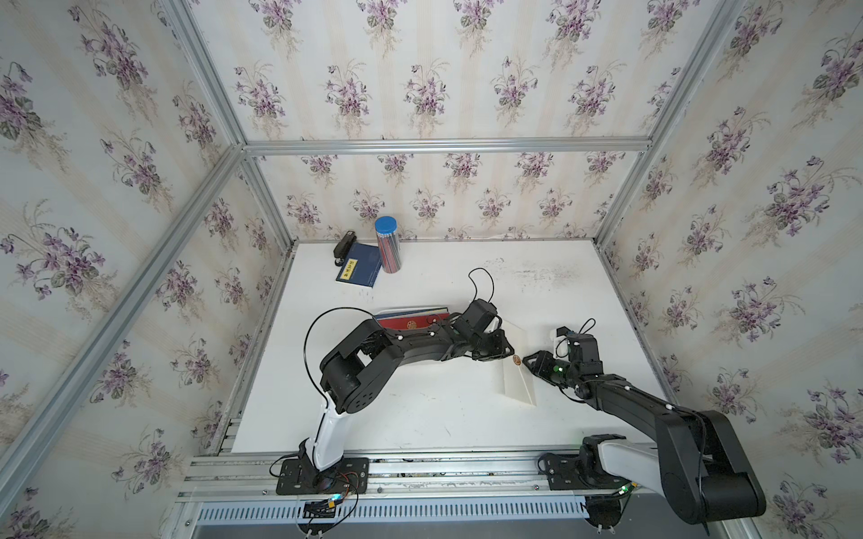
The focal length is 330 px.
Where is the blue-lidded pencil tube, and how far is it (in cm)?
(386, 228), 99.7 cm
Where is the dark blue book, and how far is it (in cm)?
(362, 262), 115.4 cm
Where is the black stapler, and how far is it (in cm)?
(342, 248), 114.6 cm
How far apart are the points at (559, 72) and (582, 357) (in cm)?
72.0
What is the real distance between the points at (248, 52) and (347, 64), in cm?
23.4
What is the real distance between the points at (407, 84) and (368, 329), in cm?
67.5
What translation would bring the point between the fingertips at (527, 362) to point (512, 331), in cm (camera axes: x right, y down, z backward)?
-2.6, -7.6, -6.5
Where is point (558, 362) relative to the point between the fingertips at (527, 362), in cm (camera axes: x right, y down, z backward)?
4.5, -3.1, 11.2
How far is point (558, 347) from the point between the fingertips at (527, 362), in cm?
13.2
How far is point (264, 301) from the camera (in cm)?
111.4
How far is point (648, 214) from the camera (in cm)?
103.0
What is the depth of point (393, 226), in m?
1.01
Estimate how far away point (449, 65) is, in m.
0.84
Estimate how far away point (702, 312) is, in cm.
83.6
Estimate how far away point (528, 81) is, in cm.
87.1
